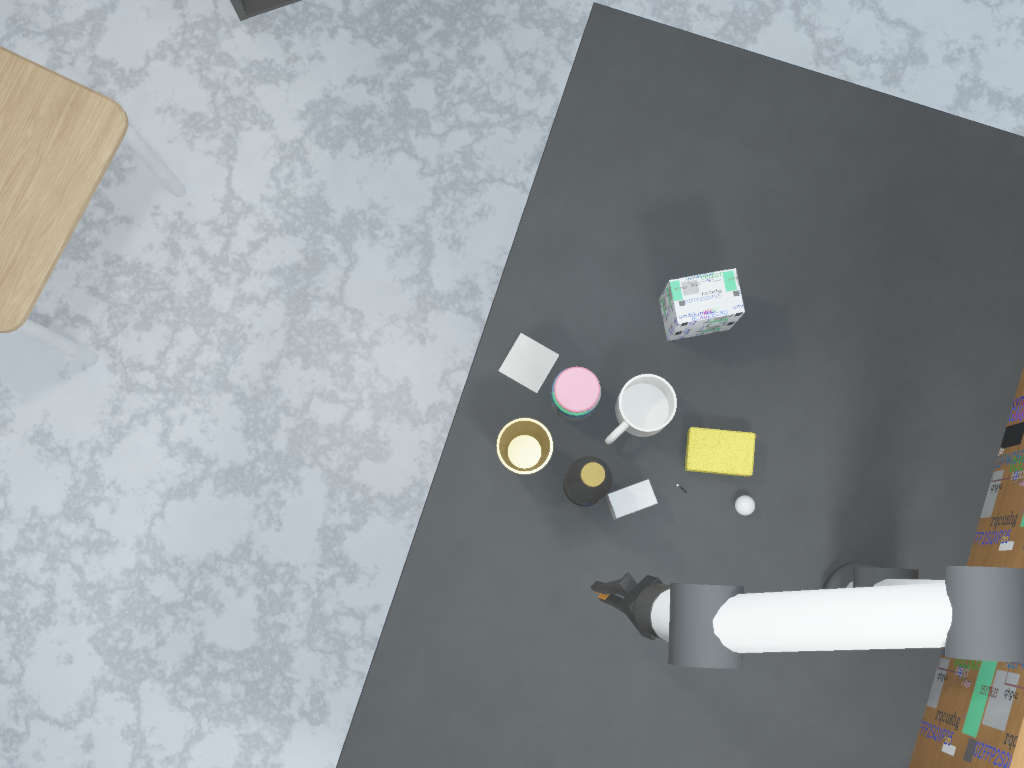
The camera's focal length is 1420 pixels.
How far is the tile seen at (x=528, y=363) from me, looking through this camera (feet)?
6.6 ft
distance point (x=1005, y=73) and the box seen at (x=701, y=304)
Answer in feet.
4.4 ft
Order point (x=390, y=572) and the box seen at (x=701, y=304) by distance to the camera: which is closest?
the box seen at (x=701, y=304)
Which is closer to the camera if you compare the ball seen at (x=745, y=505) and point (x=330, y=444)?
the ball seen at (x=745, y=505)
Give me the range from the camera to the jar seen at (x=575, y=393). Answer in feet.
6.3 ft
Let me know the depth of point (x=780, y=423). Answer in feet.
6.6 ft
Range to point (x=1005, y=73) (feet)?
9.5 ft
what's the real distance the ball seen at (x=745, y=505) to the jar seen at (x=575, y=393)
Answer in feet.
1.0 ft
